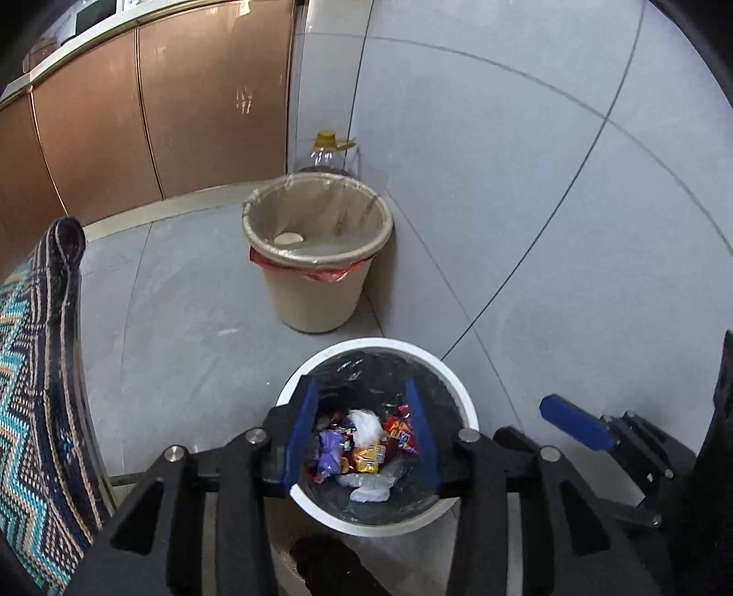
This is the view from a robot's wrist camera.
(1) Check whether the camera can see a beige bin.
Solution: yes
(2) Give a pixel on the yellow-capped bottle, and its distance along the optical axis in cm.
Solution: 328,147, 56.8 centimeters
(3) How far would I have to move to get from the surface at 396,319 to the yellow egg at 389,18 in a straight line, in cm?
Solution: yellow egg not found
